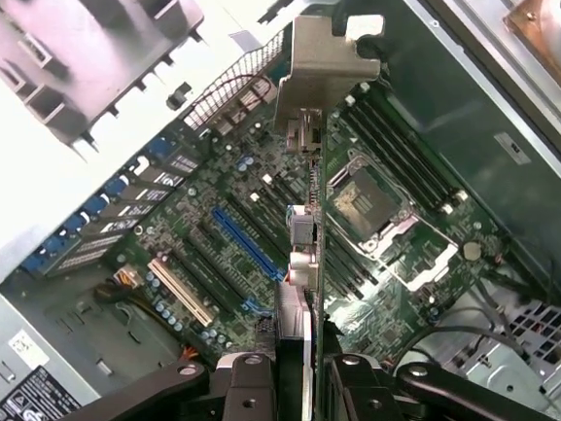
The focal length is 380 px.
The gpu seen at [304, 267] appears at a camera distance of 146 mm.
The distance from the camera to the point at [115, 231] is 349 mm.
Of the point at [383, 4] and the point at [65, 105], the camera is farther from the point at [65, 105].
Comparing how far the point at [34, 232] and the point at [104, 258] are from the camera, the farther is the point at [104, 258].
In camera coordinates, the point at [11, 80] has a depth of 377 mm.
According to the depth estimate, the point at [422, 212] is 396 mm from the camera.
